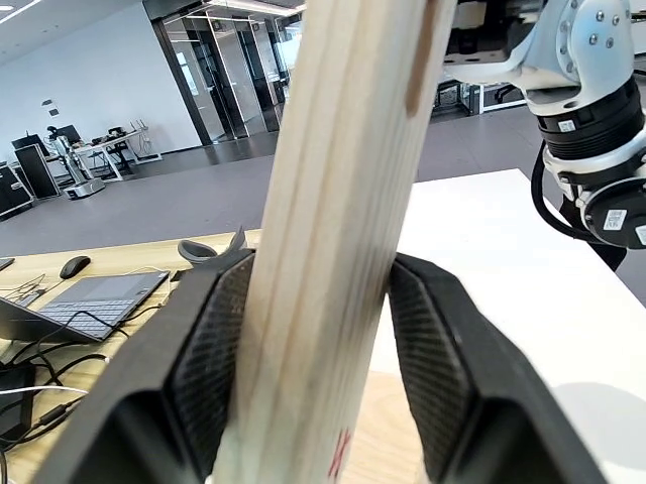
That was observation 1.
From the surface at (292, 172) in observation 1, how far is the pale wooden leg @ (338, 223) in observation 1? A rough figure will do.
15 mm
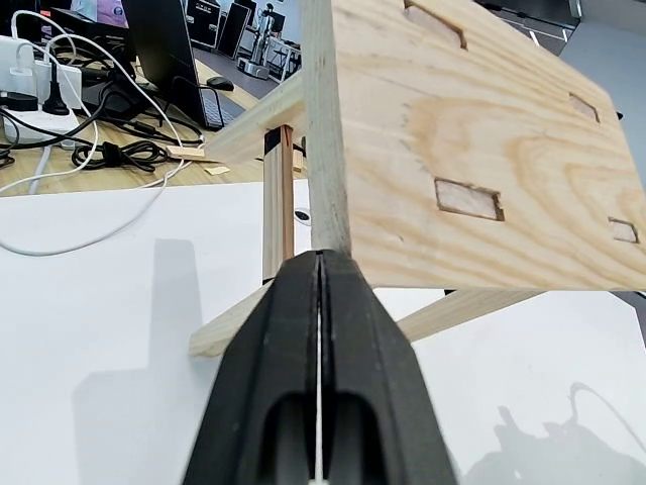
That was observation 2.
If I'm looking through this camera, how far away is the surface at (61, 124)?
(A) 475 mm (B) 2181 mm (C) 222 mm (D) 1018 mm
(A) 475 mm
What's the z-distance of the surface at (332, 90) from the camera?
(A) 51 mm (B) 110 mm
(B) 110 mm
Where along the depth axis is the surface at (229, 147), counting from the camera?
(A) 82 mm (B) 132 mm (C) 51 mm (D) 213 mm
(D) 213 mm
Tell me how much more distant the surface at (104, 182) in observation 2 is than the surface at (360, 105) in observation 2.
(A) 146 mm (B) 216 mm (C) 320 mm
(C) 320 mm
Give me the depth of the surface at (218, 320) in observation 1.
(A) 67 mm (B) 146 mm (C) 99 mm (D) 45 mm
(A) 67 mm
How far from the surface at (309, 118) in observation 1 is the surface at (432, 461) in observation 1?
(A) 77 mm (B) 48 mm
(A) 77 mm
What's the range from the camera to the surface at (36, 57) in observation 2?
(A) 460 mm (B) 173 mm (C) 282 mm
(A) 460 mm
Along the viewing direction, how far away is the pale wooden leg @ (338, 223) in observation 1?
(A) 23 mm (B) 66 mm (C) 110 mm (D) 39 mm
(B) 66 mm
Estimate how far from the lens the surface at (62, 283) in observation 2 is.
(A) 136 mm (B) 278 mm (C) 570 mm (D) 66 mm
(B) 278 mm
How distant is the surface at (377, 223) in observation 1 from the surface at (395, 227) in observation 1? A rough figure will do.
12 mm
